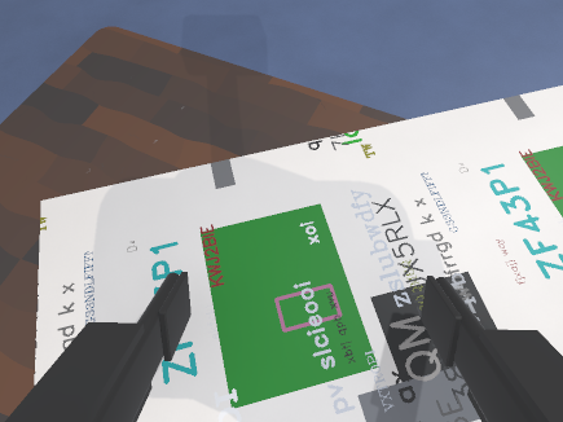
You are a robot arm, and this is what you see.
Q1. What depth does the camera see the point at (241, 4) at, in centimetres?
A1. 25.0 centimetres.

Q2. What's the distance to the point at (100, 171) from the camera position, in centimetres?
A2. 18.9 centimetres.

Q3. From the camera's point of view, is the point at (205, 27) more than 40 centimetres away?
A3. No.

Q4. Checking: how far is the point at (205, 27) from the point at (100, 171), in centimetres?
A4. 11.1 centimetres.

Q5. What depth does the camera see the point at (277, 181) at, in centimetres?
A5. 18.3 centimetres.

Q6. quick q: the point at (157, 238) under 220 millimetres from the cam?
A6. Yes.

